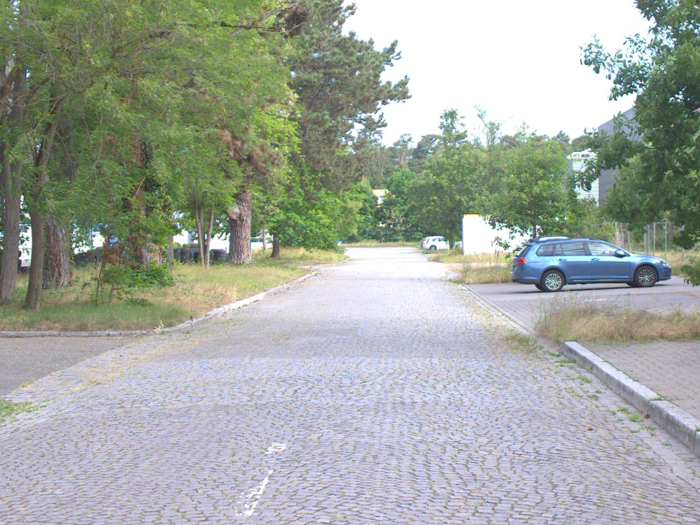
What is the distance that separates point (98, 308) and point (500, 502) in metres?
20.7

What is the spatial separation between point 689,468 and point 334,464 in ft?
8.50

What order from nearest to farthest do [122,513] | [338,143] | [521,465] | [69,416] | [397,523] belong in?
[397,523] < [122,513] < [521,465] < [69,416] < [338,143]

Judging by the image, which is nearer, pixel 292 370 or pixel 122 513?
pixel 122 513

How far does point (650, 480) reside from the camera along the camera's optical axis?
10.1 meters

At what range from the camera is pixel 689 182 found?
21.6 metres

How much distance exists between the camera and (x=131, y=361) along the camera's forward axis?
20507 mm

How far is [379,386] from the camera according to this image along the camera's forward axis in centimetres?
1562

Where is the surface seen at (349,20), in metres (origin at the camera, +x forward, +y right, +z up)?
(63.41, -0.04, 10.04)

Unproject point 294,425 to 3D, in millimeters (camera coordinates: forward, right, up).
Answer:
(12399, -453, -1318)

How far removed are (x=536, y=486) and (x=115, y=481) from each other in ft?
8.78

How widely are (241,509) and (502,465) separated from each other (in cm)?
263

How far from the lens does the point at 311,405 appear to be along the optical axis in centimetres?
1390

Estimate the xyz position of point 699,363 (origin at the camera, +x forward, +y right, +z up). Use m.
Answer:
(16.96, 3.90, -1.12)

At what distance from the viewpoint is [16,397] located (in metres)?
16.1

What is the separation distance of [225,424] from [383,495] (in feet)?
12.7

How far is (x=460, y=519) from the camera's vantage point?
834 cm

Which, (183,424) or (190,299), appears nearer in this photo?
(183,424)

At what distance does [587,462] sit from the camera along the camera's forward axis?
35.3ft

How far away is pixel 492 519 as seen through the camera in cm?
835

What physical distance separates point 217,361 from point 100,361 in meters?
2.08

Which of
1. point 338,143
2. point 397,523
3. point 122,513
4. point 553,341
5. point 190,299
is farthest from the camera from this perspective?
point 338,143

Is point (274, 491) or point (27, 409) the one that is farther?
point (27, 409)
